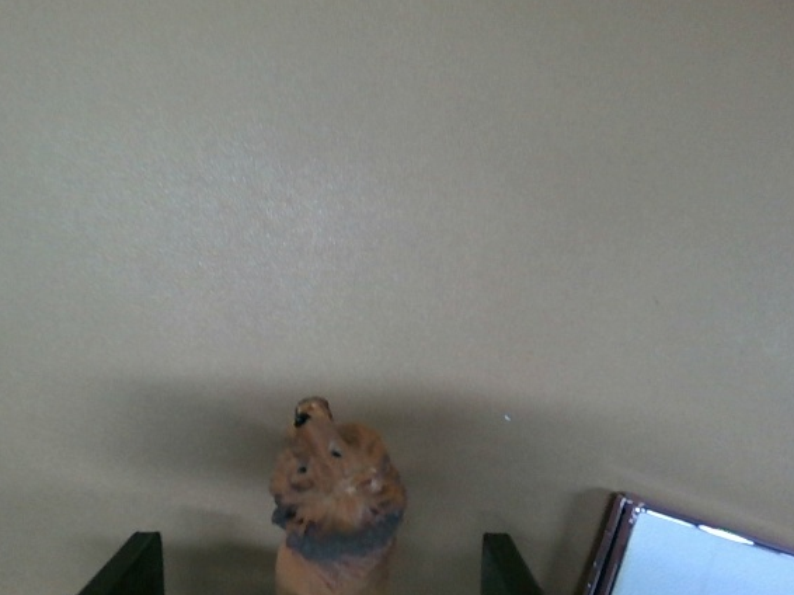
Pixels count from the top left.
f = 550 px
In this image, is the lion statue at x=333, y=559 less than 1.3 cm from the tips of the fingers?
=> No.
